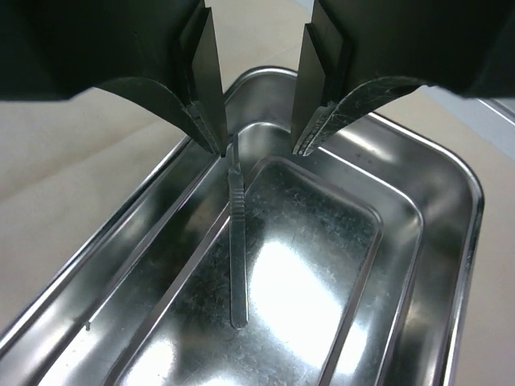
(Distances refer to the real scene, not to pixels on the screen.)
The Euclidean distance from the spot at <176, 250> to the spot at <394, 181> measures 0.154 m.
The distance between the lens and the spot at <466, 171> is 0.185 m.
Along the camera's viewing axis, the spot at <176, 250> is 0.177 m out.
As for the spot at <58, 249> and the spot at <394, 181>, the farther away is the spot at <394, 181>.
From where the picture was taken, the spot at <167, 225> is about 0.183 m away.
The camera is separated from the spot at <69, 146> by 0.201 m.
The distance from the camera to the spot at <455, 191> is 0.191 m.
